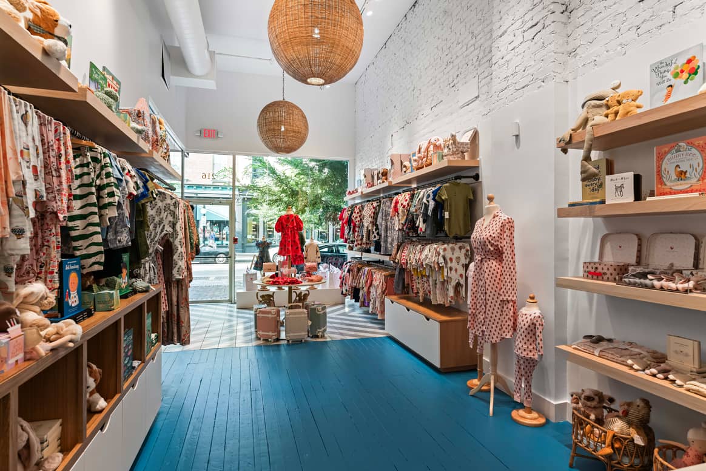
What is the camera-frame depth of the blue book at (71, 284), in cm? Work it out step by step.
Edge pixels: (69, 258), (70, 317)
Actual span across the view ≈ 26.8 cm
Span in the image = sqrt((70 - 69)^2 + (317 - 258)^2) = 59 px
Focal length ≈ 400 px
Depth = focal length * actual span / span in the image = 400 * 26.8 / 59 = 181.7 cm
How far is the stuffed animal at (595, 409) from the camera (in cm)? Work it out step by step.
Edge pixels: (573, 391), (608, 413)
Actual span across the view ≈ 26.0 cm
Span in the image = sqrt((608 - 573)^2 + (413 - 391)^2) = 41 px
Depth = focal length * actual span / span in the image = 400 * 26.0 / 41 = 253.7 cm
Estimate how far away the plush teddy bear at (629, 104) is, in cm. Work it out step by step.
Edge pixels: (629, 89), (629, 116)
Actual span across the view ≈ 15.9 cm
Span in the image = 116 - 89 = 27 px
Depth = focal length * actual span / span in the image = 400 * 15.9 / 27 = 235.6 cm
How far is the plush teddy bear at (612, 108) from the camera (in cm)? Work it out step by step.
Edge pixels: (614, 94), (609, 120)
Actual span across the view ≈ 16.8 cm
Span in the image = sqrt((614 - 609)^2 + (120 - 94)^2) = 26 px
Depth = focal length * actual span / span in the image = 400 * 16.8 / 26 = 258.5 cm
